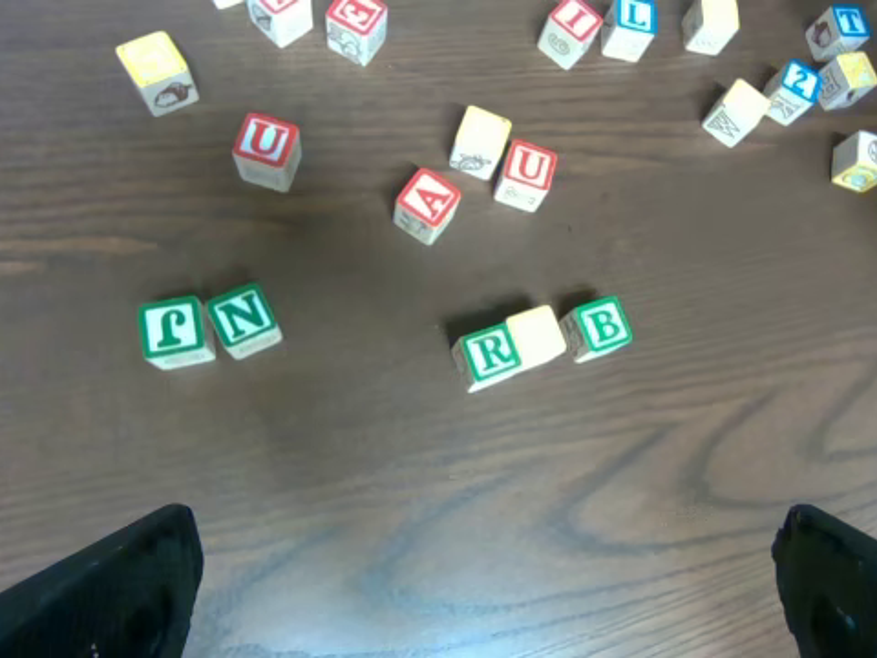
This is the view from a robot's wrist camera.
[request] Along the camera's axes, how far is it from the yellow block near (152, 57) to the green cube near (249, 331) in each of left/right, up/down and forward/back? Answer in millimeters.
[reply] 68 mm right, 159 mm down, 26 mm back.
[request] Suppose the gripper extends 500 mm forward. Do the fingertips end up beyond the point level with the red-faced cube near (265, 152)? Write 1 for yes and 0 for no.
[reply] 1
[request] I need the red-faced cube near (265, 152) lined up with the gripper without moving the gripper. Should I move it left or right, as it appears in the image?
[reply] Right.
